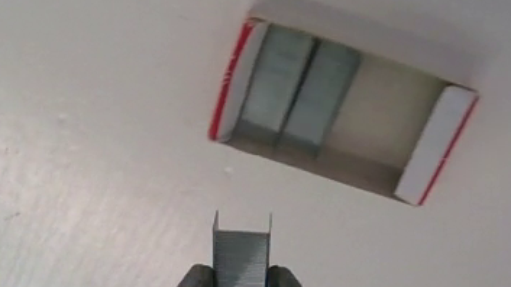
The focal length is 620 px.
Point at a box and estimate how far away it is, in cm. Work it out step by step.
Position in the image: (342, 103)
Edge pixels: (230, 61), (459, 134)
Span in the image = √((459 - 230)² + (134 - 61)²) = 240 px
Real span ≈ 6.8 cm
Depth = focal length × real span / span in the image = 620 × 6.8 / 240 = 17.6 cm
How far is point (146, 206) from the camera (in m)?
0.204
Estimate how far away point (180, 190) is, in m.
0.201
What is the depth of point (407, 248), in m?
0.206
